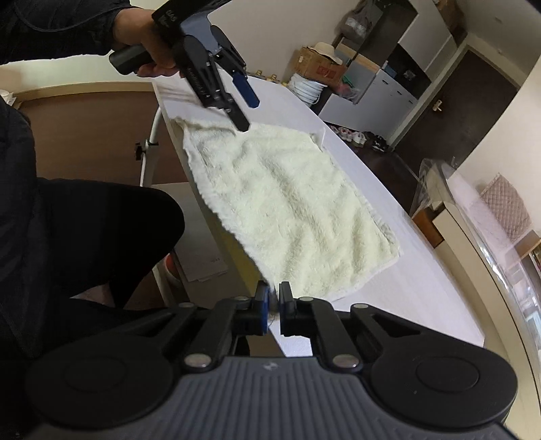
If I'm looking through this camera, how far away is point (400, 151)? about 3.122 m
Which of these two is further from the camera: point (67, 167), point (481, 233)? point (67, 167)
I need to know if point (100, 209) is closer than 0.6 m to the camera. Return a boolean. true
Point (222, 120) is it farther from camera than point (270, 91)? Return a boolean. false
What's the distance to point (464, 303) from the camera position? about 0.352 m
From point (464, 303), how far is point (481, 233)? about 0.149 m
